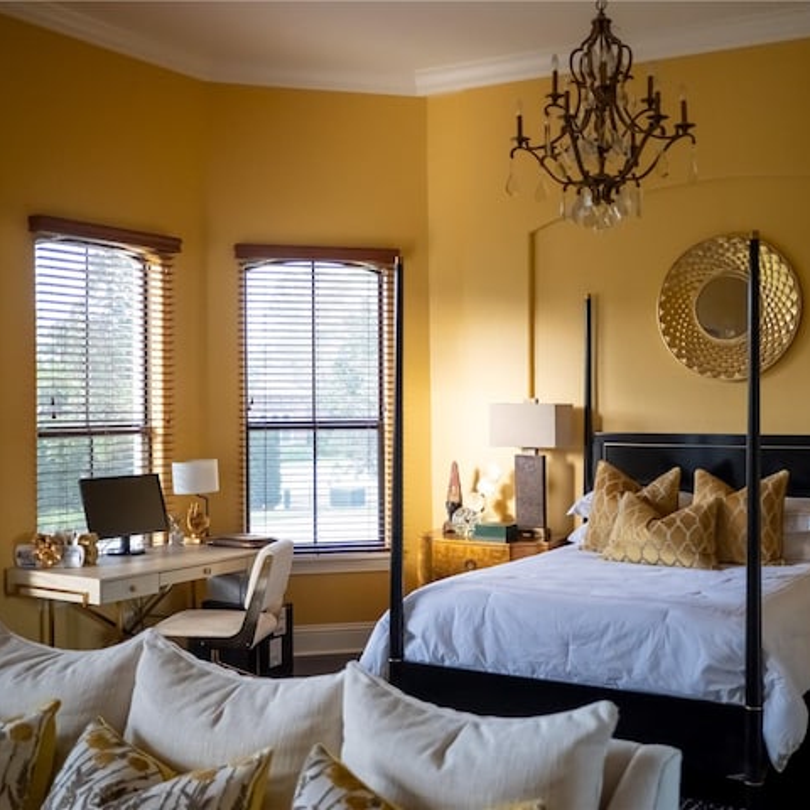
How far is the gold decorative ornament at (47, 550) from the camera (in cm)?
505.9
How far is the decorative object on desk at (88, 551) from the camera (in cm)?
513.3
